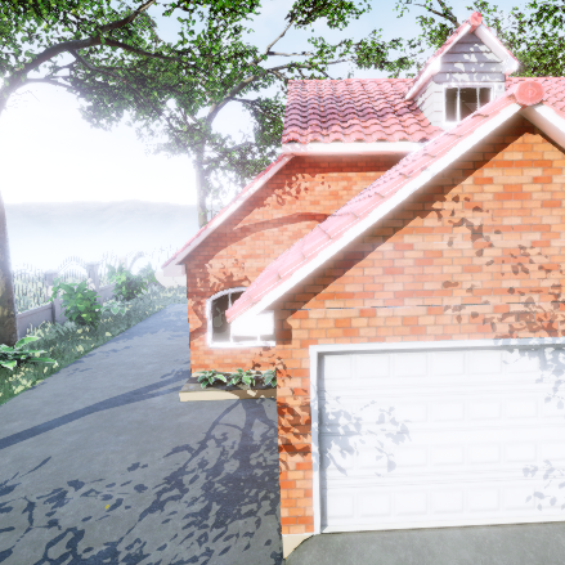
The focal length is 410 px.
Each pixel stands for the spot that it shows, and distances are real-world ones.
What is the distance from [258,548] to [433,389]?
10.7ft

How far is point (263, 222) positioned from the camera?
36.2 feet

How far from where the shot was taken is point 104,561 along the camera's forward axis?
19.8ft

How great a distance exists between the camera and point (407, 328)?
516 centimetres

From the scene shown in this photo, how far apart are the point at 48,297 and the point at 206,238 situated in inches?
414

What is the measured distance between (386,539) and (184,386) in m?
6.91

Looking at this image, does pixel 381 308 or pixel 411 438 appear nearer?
pixel 381 308

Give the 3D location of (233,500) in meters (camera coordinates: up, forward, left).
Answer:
(-3.48, 7.02, 0.74)

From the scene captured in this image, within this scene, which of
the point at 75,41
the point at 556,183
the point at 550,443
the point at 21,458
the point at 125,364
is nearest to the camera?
the point at 556,183

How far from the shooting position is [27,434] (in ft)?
32.0

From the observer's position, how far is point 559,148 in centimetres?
467

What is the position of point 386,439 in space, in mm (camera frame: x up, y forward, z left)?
(-2078, 5515, -1415)

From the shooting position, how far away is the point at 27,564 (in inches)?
242

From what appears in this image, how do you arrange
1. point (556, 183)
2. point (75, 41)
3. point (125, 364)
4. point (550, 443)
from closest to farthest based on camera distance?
point (556, 183), point (550, 443), point (75, 41), point (125, 364)

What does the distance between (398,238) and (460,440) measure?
9.41ft

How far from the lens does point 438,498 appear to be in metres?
5.60

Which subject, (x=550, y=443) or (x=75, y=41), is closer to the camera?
(x=550, y=443)

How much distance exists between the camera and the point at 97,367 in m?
13.8

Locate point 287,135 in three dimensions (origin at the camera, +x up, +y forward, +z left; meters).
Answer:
(3.73, 10.24, -0.17)

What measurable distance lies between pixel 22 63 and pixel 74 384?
27.6 feet

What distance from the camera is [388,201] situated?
4.64 m

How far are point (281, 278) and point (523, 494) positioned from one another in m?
4.47

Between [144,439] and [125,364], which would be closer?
[144,439]
